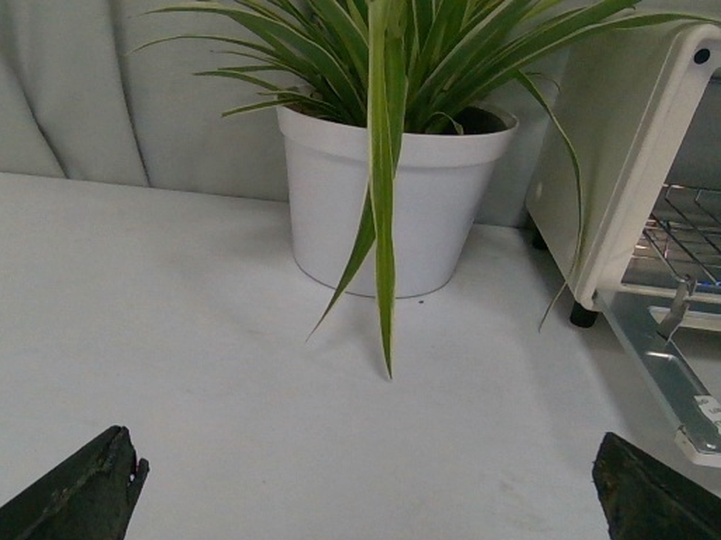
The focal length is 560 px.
Question: side-to-side offset of the oven seen at (641, 167) from fingertips
A rough figure will do. Say it as you would aloud.
Answer: Right by seven inches

Question: Robot self-check: advance 20 inches in gripper direction; still short of the oven seen at (641, 167)?
Answer: No

